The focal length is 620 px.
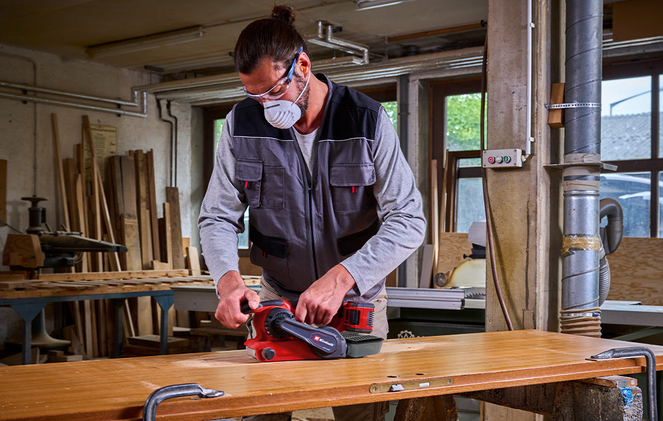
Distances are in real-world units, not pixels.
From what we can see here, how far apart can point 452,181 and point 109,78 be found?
4.18m

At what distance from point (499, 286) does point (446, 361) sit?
2.95 ft

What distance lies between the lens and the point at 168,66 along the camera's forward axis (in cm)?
756

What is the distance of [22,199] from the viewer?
541 centimetres

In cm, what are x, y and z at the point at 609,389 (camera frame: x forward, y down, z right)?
(153, 44, 68)

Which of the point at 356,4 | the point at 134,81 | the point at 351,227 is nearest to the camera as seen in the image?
the point at 351,227

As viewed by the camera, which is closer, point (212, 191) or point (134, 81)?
point (212, 191)

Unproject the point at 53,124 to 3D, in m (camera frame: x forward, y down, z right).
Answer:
(6.66, -0.92, -2.97)

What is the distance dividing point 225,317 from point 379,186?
0.63 metres

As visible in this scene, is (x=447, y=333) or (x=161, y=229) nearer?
(x=447, y=333)

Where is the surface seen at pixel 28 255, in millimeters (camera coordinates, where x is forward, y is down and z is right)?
(5102, 368, -2483)

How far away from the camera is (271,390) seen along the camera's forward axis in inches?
46.7

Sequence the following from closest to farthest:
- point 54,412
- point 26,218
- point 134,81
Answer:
point 54,412 < point 26,218 < point 134,81

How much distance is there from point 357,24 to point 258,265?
4.34 meters

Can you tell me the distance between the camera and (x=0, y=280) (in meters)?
4.80

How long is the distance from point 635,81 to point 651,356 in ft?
16.1

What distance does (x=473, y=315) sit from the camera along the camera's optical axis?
11.6 ft

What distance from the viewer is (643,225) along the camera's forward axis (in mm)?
5738

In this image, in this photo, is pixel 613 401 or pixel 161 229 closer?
pixel 613 401

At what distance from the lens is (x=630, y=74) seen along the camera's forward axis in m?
5.82

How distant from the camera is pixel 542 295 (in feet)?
7.71

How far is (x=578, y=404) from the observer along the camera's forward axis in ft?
5.26

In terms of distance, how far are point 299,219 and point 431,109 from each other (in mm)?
5155
